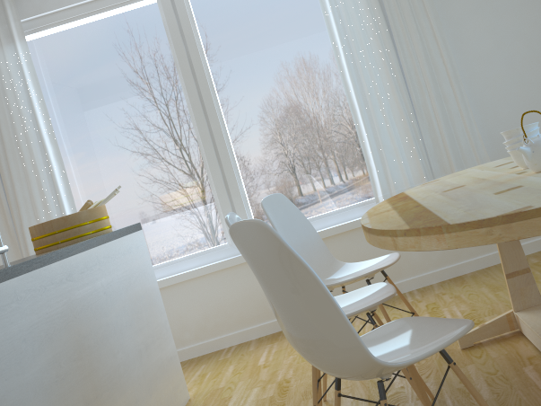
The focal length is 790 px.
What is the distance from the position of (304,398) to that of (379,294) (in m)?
0.96

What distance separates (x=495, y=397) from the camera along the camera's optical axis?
9.43 feet

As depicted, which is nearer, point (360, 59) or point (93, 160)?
point (360, 59)

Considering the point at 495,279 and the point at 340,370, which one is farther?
the point at 495,279

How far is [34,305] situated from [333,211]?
2810 millimetres

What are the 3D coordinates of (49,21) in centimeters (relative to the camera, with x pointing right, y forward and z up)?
(-149, 542, 123)

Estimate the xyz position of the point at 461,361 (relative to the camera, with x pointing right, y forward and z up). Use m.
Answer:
(0.81, 3.41, -0.67)

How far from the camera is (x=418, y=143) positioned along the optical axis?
5.06 m

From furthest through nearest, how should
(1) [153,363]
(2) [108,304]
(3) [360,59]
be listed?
(3) [360,59], (1) [153,363], (2) [108,304]

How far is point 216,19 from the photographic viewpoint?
534 cm

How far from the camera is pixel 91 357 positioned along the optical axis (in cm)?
319

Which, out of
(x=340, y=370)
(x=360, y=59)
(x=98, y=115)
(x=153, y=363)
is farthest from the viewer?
(x=98, y=115)

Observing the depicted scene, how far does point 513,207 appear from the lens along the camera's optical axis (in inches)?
78.3

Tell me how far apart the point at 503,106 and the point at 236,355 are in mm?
2326

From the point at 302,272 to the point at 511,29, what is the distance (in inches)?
148

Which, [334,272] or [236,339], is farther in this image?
[236,339]

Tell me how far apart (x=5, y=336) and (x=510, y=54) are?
373cm

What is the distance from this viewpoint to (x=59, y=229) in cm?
393

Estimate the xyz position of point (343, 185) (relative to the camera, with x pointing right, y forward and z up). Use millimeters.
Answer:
(487, 5332, 116)

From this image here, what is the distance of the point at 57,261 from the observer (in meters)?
3.11

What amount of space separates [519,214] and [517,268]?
169cm

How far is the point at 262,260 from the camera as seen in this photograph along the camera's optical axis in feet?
6.50

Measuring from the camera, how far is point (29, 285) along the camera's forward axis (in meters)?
2.81
